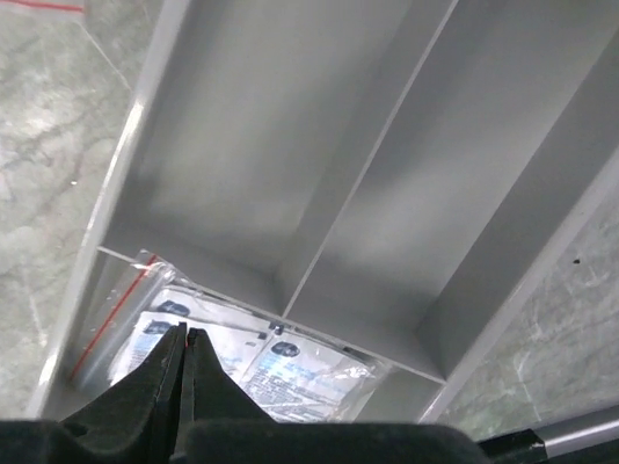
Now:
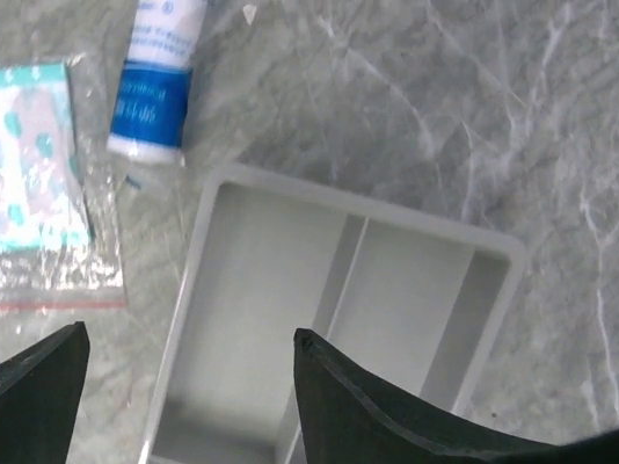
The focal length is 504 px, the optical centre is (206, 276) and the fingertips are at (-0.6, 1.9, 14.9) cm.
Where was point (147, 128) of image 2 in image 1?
out of view
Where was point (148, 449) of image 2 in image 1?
[98, 240]
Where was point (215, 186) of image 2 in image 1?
out of view
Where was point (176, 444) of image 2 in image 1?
[140, 241]
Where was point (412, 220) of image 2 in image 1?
out of view
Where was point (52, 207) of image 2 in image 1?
out of view
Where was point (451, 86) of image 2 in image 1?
out of view
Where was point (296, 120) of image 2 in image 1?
out of view
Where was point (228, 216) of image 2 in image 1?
out of view
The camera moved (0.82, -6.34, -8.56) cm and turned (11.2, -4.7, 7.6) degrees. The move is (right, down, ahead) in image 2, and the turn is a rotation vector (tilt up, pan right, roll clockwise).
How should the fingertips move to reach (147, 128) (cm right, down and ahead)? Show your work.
Same point in image 1: out of view, so can't triangulate
Estimated depth ≈ 21.8 cm
Right of the camera = (x − centre x) × depth / focal length = (147 − 206) × 21.8 / 504 = -2.6 cm
Down from the camera = (y − centre y) × depth / focal length = (128 − 276) × 21.8 / 504 = -6.4 cm
From the fingertips = (right, down, depth) − fingertips = (-2.6, -6.4, 21.8) − (-0.6, 1.9, 14.9) = (-2.0, -8.3, 6.9) cm
Between the fingers? no
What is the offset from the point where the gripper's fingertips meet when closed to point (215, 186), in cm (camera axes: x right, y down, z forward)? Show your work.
Same point in image 1: out of view, so can't triangulate
Estimated depth ≈ 21.8 cm
Right of the camera = (x − centre x) × depth / focal length = (215 − 206) × 21.8 / 504 = 0.4 cm
Down from the camera = (y − centre y) × depth / focal length = (186 − 276) × 21.8 / 504 = -3.9 cm
From the fingertips = (right, down, depth) − fingertips = (0.4, -3.9, 21.8) − (-0.6, 1.9, 14.9) = (1.0, -5.8, 6.9) cm
Between the fingers? no
